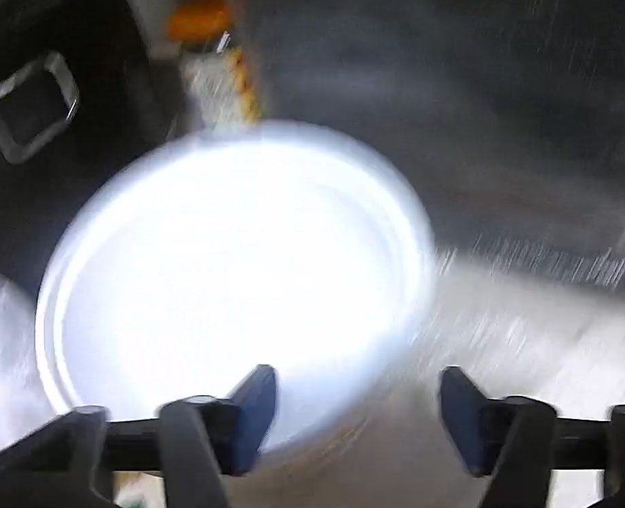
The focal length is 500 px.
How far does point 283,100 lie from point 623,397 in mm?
212

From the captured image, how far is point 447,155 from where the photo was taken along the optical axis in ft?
0.664

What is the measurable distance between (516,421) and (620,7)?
12.6 cm

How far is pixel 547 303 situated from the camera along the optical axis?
0.231 meters

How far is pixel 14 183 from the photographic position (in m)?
0.240

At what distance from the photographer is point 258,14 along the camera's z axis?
0.675 ft

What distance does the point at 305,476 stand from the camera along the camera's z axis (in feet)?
0.666

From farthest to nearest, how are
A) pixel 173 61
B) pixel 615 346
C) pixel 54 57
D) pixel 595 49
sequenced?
pixel 173 61 > pixel 54 57 > pixel 615 346 > pixel 595 49

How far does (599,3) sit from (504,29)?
0.035m

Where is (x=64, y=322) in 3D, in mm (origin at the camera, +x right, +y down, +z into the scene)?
(-88, 24, 163)

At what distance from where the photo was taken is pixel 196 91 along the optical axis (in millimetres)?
333

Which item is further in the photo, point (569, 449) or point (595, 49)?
point (595, 49)

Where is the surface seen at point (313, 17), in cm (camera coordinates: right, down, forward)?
(-0.1, -9.6, 19.1)

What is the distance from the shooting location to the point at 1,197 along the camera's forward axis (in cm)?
23.7

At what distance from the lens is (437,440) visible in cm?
20.2

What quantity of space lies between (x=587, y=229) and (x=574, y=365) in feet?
0.222

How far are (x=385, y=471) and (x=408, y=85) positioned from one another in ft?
0.516

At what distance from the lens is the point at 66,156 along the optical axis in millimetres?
262

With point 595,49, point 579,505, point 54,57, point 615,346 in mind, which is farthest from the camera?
point 54,57

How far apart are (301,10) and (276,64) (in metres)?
0.034

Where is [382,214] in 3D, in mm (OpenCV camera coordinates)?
(24, -13, 171)

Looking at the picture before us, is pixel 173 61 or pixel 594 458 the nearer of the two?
pixel 594 458

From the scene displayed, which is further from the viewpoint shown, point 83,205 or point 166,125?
point 166,125
